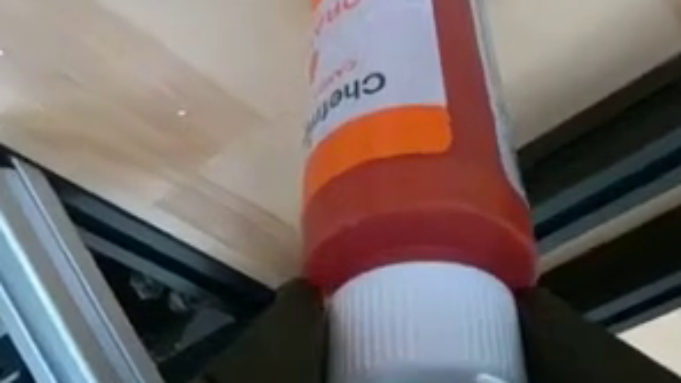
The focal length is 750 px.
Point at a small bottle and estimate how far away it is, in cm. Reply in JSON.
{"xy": [418, 219], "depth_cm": 9.6}
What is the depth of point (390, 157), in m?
0.103
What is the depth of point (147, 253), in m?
0.231
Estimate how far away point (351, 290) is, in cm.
9.7
